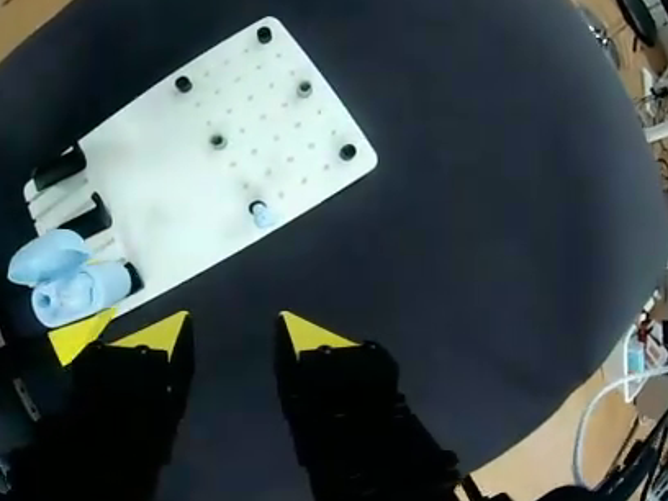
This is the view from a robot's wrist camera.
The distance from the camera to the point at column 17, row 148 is 23.3 cm.
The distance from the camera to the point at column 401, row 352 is 27.8 cm.
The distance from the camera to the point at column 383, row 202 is 26.8 cm.
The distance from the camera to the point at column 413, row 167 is 26.9 cm.
